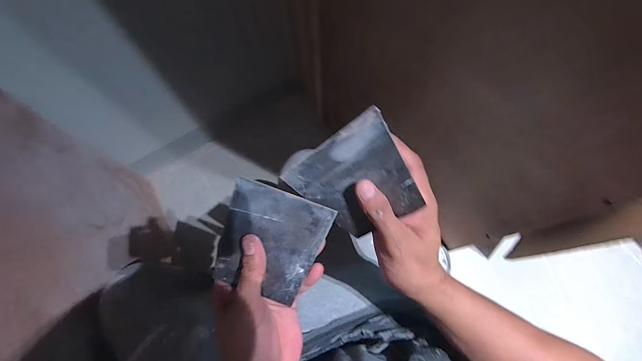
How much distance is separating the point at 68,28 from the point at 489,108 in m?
0.79

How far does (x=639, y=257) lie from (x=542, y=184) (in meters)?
0.91

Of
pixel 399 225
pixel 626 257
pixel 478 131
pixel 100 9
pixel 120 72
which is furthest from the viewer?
pixel 626 257

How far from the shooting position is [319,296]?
436 mm

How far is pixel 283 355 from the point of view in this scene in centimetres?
26.4

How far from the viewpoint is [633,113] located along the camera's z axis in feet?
0.88

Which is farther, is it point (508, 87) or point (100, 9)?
point (100, 9)

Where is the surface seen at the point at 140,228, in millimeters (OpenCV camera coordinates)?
(-462, 124, 758)

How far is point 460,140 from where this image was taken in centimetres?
47.2

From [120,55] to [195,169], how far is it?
425 millimetres

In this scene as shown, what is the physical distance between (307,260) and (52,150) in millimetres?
659

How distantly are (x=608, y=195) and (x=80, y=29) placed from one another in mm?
917

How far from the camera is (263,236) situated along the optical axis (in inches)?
10.80

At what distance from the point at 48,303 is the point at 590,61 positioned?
0.70 meters

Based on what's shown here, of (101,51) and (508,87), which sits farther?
(101,51)

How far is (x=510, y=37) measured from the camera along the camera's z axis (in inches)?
14.34

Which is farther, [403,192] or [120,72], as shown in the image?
[120,72]

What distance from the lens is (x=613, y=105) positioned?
11.19 inches

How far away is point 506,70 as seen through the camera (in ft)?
1.24

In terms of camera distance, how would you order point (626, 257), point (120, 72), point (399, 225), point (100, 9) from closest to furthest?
point (399, 225)
point (100, 9)
point (120, 72)
point (626, 257)

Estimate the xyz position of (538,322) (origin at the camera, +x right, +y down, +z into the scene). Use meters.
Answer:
(0.678, 0.441, 0.920)

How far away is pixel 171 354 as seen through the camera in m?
0.40

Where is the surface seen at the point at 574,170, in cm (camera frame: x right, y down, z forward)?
(29.3, -1.1, 34.2)
